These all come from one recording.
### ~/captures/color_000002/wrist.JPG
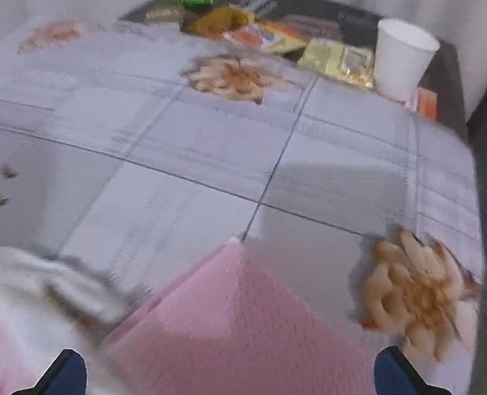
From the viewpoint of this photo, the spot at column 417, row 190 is 20.5cm away.
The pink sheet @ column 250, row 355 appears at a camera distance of 13.7cm.
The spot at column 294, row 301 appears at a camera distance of 15.3cm.
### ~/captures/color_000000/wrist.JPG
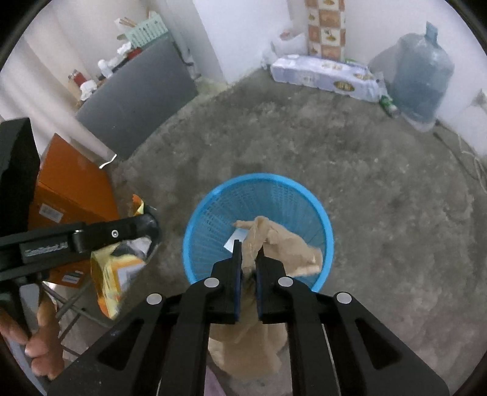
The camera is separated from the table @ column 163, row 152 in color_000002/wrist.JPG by 21.2cm.
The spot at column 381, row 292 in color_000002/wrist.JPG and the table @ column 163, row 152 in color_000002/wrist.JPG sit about 14.5cm from each other.
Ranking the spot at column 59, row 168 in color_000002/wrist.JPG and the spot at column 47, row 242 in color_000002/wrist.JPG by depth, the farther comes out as the spot at column 59, row 168 in color_000002/wrist.JPG.
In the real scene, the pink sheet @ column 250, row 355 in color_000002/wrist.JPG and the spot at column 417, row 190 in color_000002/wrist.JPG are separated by 14.4cm, point to point.
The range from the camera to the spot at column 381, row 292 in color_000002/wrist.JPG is 15.8cm.
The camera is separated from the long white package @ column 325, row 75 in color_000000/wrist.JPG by 67.5cm.
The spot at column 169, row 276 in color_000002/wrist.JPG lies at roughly 16.0cm from the camera.
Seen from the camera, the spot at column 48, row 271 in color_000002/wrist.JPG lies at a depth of 15.6cm.
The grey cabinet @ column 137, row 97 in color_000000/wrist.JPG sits 66.1cm from the camera.
